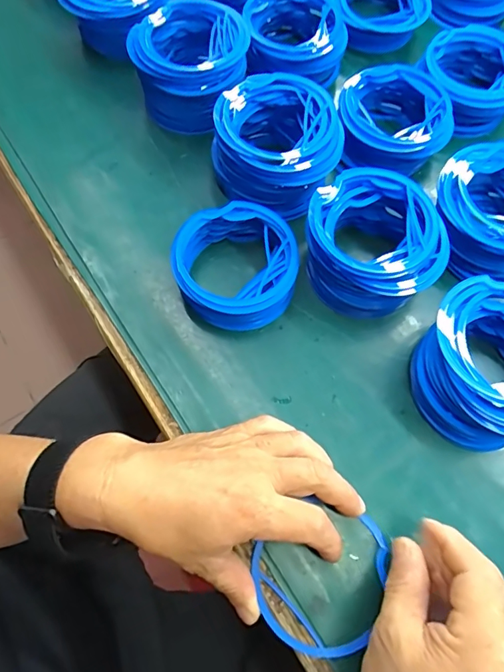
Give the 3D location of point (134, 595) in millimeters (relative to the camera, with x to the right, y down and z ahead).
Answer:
(-127, 280, 493)

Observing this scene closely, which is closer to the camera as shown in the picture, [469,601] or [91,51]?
[469,601]

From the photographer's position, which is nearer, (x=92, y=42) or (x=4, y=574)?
(x=4, y=574)

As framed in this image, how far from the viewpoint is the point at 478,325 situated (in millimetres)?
360

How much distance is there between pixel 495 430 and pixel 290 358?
0.501 feet

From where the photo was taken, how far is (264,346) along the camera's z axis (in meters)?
0.366

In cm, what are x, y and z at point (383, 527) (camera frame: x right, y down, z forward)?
(9.2, 13.3, 31.8)

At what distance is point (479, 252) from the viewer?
0.383m

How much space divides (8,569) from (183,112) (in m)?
0.443

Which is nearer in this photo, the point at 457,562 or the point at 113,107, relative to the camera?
the point at 457,562

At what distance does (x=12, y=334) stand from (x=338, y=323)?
1074mm

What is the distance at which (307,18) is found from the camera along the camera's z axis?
48.5 centimetres

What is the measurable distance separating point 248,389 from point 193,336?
0.202 feet

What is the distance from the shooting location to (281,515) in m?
0.267

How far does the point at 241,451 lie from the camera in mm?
290

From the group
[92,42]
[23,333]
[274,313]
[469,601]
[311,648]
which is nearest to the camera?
[469,601]

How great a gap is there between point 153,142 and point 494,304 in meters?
0.340

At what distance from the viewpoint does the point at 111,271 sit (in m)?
0.387

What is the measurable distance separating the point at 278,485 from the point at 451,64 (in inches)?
18.27

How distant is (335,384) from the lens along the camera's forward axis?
1.171 ft

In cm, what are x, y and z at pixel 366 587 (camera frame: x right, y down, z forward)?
(7.6, 16.7, 30.3)

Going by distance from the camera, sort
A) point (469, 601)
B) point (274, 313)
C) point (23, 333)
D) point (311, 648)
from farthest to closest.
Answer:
1. point (23, 333)
2. point (274, 313)
3. point (311, 648)
4. point (469, 601)

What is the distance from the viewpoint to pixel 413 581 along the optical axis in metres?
0.270
